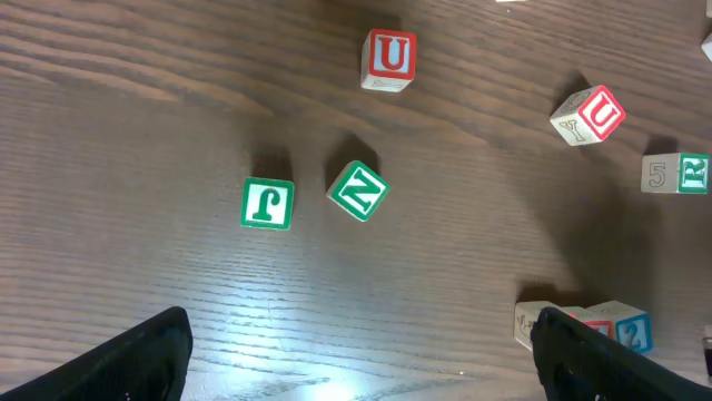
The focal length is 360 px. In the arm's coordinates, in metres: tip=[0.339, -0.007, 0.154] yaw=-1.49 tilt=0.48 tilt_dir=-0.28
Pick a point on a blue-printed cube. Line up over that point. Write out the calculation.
Blue-printed cube: pixel (629, 318)
Spot straight below the gripper: (314, 246)
Gap right in the picture: about 0.231 m
Gap up in the picture: about -0.052 m
Picture right, in the arm's axes = (cos(yaw), sin(yaw)) = (cos(-1.49), sin(-1.49)) = (0.081, -0.997)
Picture up, in the arm's axes = (-sin(yaw), cos(yaw)) = (0.997, 0.081)
Move = gap right * picture right + gap up * picture up = 0.231 * (0.081, -0.997) + (-0.052) * (0.997, 0.081) = (-0.033, -0.235) m
Goal = tip + move = (0.339, -0.007) + (-0.033, -0.235) = (0.306, -0.242) m
Distance to move = sqrt((-0.033)^2 + (-0.235)^2) = 0.237 m
Lined up to begin with (within 0.02 m)? 0.237 >= 0.02, so no
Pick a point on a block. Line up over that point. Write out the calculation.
Block: pixel (590, 115)
Spot straight below the gripper: (314, 246)
Gap right in the picture: about 0.190 m
Gap up in the picture: about 0.095 m
Picture right, in the arm's axes = (cos(yaw), sin(yaw)) = (cos(-1.49), sin(-1.49)) = (0.081, -0.997)
Picture up, in the arm's axes = (-sin(yaw), cos(yaw)) = (0.997, 0.081)
Move = gap right * picture right + gap up * picture up = 0.190 * (0.081, -0.997) + 0.095 * (0.997, 0.081) = (0.110, -0.182) m
Goal = tip + move = (0.339, -0.007) + (0.110, -0.182) = (0.449, -0.189) m
Distance to move = sqrt(0.110^2 + (-0.182)^2) = 0.213 m
Lined up to begin with (within 0.02 m)? 0.213 >= 0.02, so no
